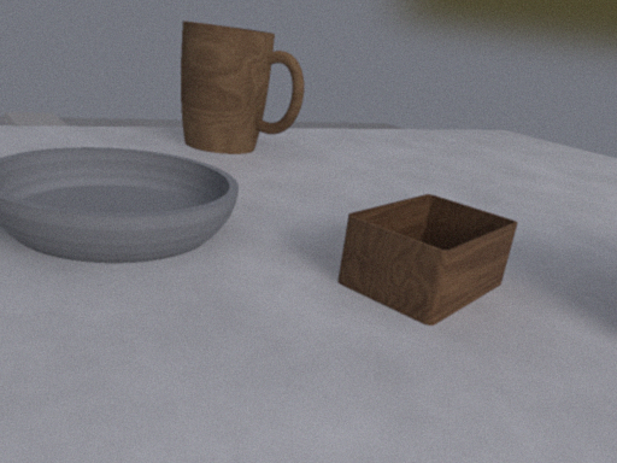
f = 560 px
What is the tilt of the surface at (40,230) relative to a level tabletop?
Approximately 70°
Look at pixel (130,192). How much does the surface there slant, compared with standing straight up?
Approximately 89°
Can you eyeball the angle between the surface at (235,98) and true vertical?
Approximately 3°
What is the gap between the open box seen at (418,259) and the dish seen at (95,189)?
Approximately 2.3 inches
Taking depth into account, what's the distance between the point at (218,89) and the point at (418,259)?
Approximately 10.9 inches
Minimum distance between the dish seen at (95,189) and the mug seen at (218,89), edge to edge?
Approximately 5.0 inches
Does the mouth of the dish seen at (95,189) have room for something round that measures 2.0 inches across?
Yes
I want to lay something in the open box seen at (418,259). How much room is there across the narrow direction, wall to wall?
Approximately 1.9 inches
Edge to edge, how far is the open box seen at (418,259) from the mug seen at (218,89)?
Approximately 7.7 inches
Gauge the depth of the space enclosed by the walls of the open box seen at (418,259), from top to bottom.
Approximately 1.2 inches
